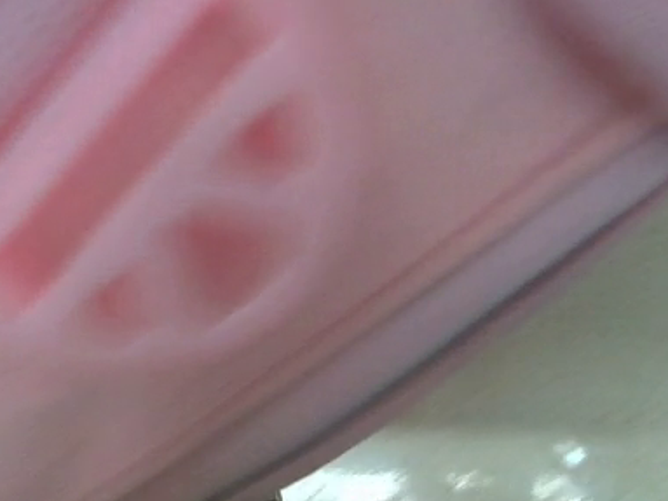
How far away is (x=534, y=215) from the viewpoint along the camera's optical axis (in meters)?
0.072

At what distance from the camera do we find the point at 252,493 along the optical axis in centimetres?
7.4

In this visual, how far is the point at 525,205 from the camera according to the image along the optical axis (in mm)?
72

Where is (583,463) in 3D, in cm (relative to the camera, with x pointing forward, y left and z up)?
(10.2, -3.7, -3.1)

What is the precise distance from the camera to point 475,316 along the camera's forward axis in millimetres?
74

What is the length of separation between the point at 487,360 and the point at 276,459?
0.135ft

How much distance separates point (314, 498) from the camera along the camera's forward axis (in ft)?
0.359

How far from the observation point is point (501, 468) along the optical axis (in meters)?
0.103

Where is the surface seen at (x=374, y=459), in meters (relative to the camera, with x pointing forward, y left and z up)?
(0.106, -0.006, -0.033)

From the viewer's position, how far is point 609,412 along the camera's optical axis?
100 mm

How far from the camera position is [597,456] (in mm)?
101

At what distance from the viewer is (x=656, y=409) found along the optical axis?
9.9 cm

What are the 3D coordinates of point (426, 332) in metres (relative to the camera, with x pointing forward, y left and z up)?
(0.074, -0.010, -0.009)
